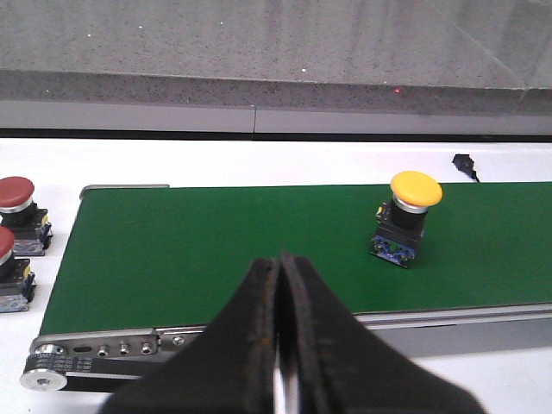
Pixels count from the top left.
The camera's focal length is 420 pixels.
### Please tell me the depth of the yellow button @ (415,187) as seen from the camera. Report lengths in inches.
Approx. 13in.

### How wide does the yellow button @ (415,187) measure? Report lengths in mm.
Approx. 39mm.

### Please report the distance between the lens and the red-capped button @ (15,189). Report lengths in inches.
Approx. 15in.

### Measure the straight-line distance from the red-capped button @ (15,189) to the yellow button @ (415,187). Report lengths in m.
Approx. 0.34m.

